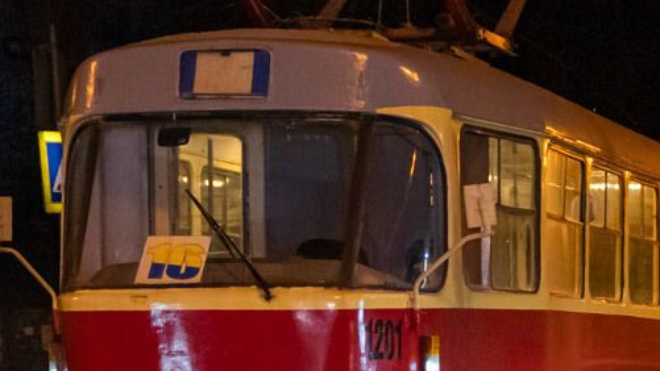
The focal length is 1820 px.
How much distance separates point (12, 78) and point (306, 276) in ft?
103

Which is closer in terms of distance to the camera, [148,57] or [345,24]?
[148,57]

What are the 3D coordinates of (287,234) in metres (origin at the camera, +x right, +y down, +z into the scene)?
(-0.23, 0.27, 10.08)

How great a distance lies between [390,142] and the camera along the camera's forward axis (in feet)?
33.3

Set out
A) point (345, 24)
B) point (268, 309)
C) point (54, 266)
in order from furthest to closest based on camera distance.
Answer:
point (54, 266), point (345, 24), point (268, 309)

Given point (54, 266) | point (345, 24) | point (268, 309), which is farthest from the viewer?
point (54, 266)

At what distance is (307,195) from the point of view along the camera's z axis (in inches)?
396

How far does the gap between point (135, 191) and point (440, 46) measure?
2.51 metres

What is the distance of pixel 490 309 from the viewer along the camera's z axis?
10.4 m

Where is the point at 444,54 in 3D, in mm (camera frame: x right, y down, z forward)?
(684, -782, 10888)

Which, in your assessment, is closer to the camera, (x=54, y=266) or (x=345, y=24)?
(x=345, y=24)

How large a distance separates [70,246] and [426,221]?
2023 millimetres

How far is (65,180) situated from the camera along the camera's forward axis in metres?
10.6

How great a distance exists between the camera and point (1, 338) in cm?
2882

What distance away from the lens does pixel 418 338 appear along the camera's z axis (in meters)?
9.93

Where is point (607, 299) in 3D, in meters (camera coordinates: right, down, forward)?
(1.88, 0.77, 12.24)

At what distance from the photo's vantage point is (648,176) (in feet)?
44.1

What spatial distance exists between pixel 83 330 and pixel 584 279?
3.41 metres

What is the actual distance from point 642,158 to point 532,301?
2798 mm

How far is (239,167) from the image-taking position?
33.5 feet

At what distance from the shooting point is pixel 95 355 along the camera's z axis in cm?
1016

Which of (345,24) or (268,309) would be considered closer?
(268,309)

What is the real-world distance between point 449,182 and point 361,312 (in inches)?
36.8
